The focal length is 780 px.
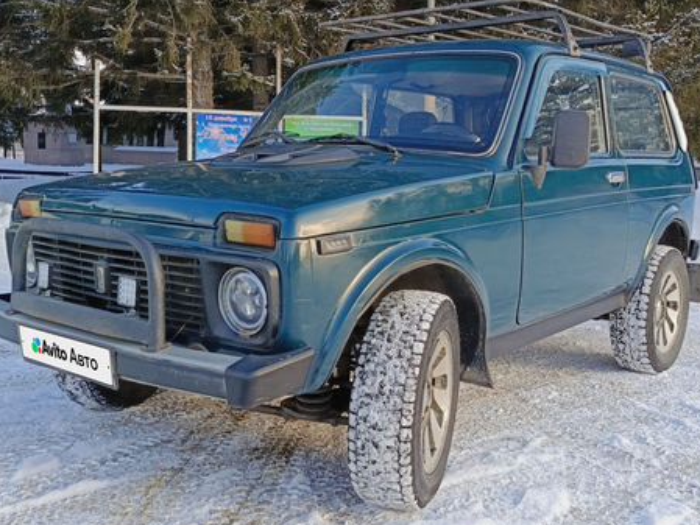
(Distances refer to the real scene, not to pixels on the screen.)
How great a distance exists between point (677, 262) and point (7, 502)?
4297 millimetres

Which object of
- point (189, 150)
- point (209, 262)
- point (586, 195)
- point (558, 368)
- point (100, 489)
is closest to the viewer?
point (209, 262)

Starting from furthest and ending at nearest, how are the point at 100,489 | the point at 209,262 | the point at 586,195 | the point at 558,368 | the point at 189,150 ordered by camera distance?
the point at 189,150, the point at 558,368, the point at 586,195, the point at 100,489, the point at 209,262

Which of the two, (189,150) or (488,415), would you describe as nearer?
(488,415)

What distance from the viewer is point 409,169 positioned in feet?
11.0

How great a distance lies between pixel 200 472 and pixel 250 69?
1065 cm

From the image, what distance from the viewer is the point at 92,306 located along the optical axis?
3278 mm

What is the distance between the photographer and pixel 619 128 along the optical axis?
462 centimetres

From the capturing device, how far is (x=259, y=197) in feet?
9.43

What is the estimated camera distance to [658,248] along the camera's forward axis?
5.21 metres

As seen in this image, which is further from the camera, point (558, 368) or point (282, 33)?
point (282, 33)

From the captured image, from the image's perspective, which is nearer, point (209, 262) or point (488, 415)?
point (209, 262)

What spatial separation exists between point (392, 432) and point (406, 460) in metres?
0.13

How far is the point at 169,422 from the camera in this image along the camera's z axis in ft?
13.6

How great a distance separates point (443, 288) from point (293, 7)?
907 centimetres

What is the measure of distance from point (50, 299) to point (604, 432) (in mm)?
2791

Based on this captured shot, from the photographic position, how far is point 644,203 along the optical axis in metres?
4.84

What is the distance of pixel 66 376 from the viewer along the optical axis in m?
3.96

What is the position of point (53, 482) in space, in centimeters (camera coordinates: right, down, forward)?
(-127, 94, 343)

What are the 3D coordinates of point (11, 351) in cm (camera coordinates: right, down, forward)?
(-232, 61, 549)

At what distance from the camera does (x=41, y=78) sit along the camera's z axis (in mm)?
12501

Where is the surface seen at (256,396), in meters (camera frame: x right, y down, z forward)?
(-0.31, 0.44, 2.61)

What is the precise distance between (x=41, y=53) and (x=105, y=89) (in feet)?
6.62
